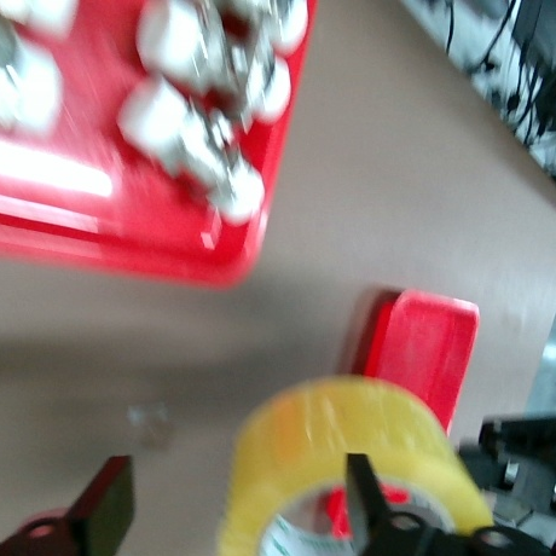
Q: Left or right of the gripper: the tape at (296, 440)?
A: right
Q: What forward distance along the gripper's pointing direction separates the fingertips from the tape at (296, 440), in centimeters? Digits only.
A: 4.4
